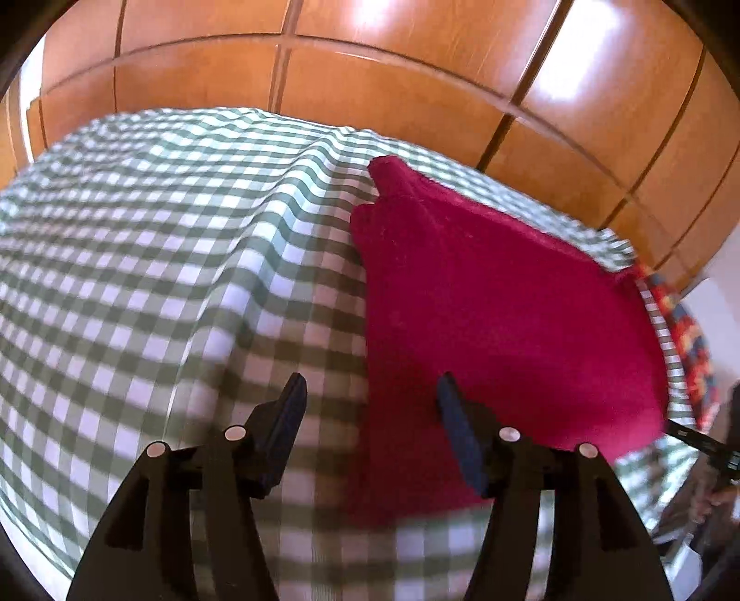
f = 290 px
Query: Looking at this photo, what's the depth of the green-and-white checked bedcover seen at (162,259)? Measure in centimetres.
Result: 15.8cm
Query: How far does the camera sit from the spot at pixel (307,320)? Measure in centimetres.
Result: 16.2cm
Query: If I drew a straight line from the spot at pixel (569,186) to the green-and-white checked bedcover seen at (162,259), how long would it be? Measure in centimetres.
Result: 66.3cm
